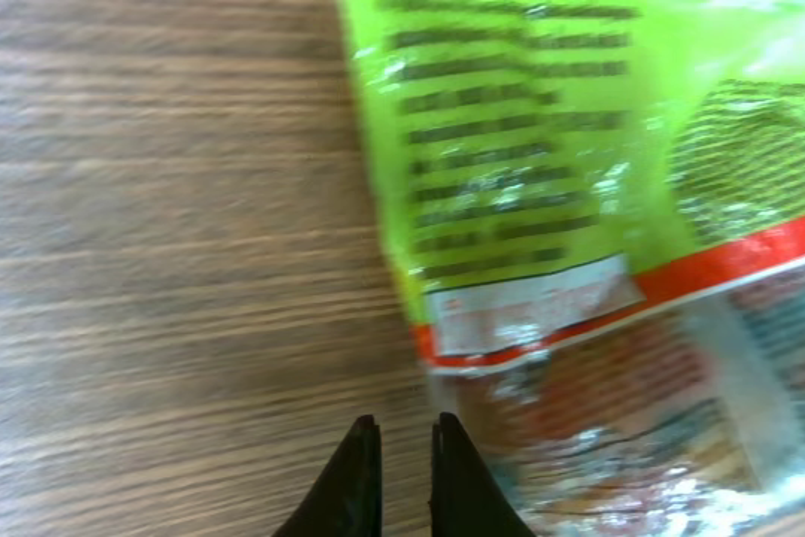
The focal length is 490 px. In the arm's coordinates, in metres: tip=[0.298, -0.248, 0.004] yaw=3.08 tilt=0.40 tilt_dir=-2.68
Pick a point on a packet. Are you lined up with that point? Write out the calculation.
Packet: at (625, 146)
Going straight down, the gripper lands at: (381, 401)
Offset right in the image ≈ 0.048 m
Offset up in the image ≈ 0.056 m
Image right, in the arm's axes = (cos(yaw), sin(yaw)) = (cos(3.08), sin(3.08)) = (-0.998, 0.062)
Image up, in the arm's axes = (-sin(yaw), cos(yaw)) = (-0.062, -0.998)
Move = offset right × image right + offset up × image up = 0.048 × (-0.998, 0.062) + 0.056 × (-0.062, -0.998) = (-0.051, -0.053) m
New position = tip + move = (0.298, -0.248) + (-0.051, -0.053) = (0.247, -0.301) m
Length of the move = √((-0.051)² + (-0.053)²) = 0.074 m
Lined up (within 0.02 m)? 0.074 ≥ 0.02, so no
